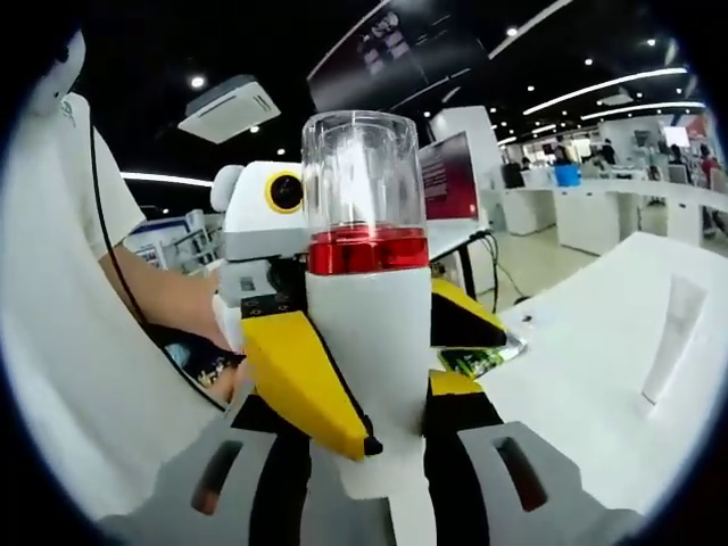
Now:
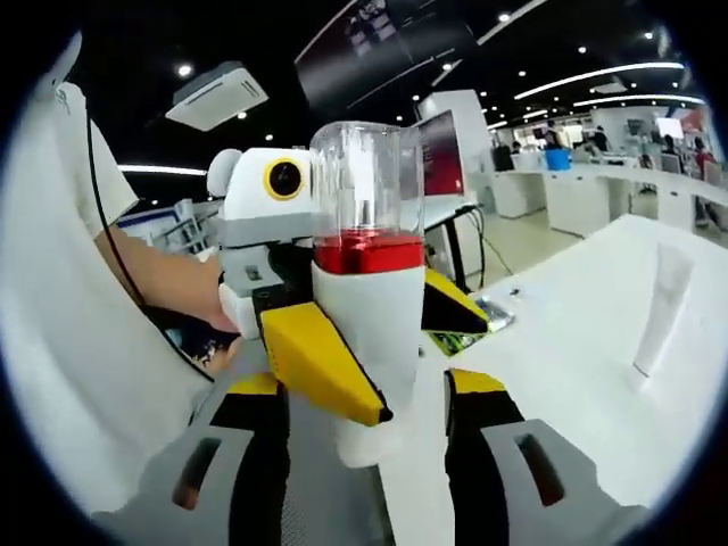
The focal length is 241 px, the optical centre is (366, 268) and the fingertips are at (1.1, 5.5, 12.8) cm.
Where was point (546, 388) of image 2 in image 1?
[555, 416]
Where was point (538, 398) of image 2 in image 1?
[547, 426]
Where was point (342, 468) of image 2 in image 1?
[348, 498]
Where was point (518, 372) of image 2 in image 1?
[528, 399]
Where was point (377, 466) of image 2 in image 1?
[386, 498]
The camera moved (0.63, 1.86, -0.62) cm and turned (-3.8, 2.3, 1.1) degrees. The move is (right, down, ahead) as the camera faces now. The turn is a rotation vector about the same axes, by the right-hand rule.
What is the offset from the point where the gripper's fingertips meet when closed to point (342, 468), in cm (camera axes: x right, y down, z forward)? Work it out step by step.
Same point in image 1: (348, 498)
Lens distortion: too large to triangulate
Estimated depth ≈ 21.8 cm
Right of the camera ≈ -2.9 cm
Down from the camera ≈ 24.4 cm
Offset = (right, down, depth) - fingertips = (-2.9, 24.4, 21.8) - (1.1, 5.5, 12.8) = (-4.0, 18.9, 9.0) cm
Between the fingers? no
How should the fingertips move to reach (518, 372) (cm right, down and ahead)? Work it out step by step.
Same point in image 1: (528, 399)
Lens distortion: too large to triangulate
Estimated depth ≈ 26.9 cm
Right of the camera ≈ 21.6 cm
Down from the camera ≈ 14.8 cm
Offset = (right, down, depth) - fingertips = (21.6, 14.8, 26.9) - (1.1, 5.5, 12.8) = (20.5, 9.3, 14.1) cm
Between the fingers? no
